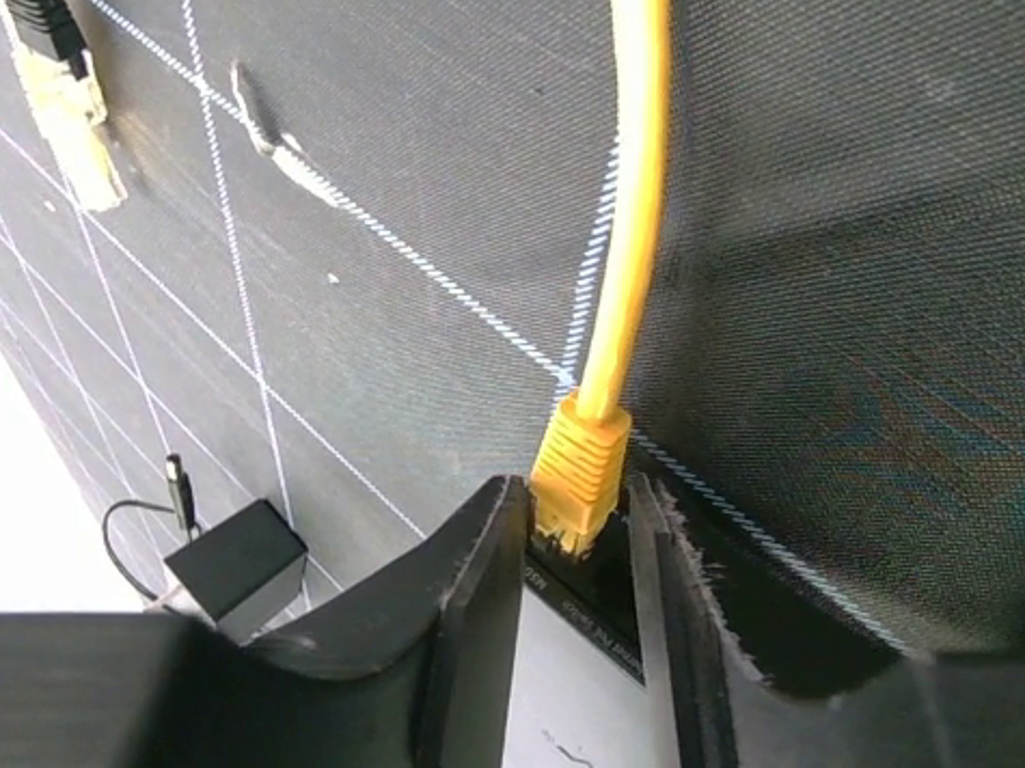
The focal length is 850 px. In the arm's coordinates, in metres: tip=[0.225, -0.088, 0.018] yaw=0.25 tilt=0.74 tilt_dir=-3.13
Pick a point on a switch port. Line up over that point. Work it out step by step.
Switch port: pixel (564, 566)
Where the gripper would land: (578, 493)
Error right in the picture: about 0.005 m
Error up in the picture: about -0.009 m
Picture right, in the arm's axes = (cos(yaw), sin(yaw)) = (cos(0.25), sin(0.25)) = (0.969, 0.247)
Picture up, in the arm's axes = (-sin(yaw), cos(yaw)) = (-0.247, 0.969)
Move = error right * picture right + error up * picture up = 0.005 * (0.969, 0.247) + (-0.009) * (-0.247, 0.969) = (0.007, -0.007) m
New position = tip + move = (0.225, -0.088) + (0.007, -0.007) = (0.232, -0.095) m
Distance to move = sqrt(0.007^2 + (-0.007)^2) = 0.010 m
Lined up already (within 0.02 m)? 0.010 < 0.02, so yes
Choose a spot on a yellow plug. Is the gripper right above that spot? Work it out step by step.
Yellow plug: pixel (583, 458)
Where the gripper would land: (578, 493)
Error right in the picture: about 0.008 m
Error up in the picture: about 0.018 m
Picture right, in the arm's axes = (cos(yaw), sin(yaw)) = (cos(0.25), sin(0.25)) = (0.969, 0.247)
Picture up, in the arm's axes = (-sin(yaw), cos(yaw)) = (-0.247, 0.969)
Move = error right * picture right + error up * picture up = 0.008 * (0.969, 0.247) + 0.018 * (-0.247, 0.969) = (0.003, 0.019) m
New position = tip + move = (0.225, -0.088) + (0.003, 0.019) = (0.228, -0.069) m
Distance to move = sqrt(0.003^2 + 0.019^2) = 0.019 m
Lined up (within 0.02 m)? 0.019 < 0.02, so yes
